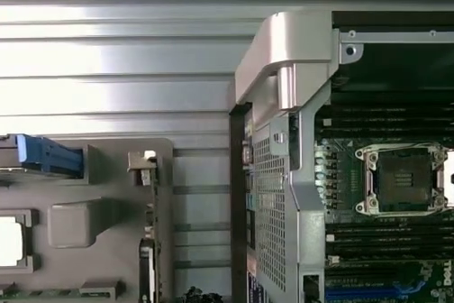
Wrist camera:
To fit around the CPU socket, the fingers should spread 0.081 m.
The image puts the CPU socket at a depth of 0.364 m.
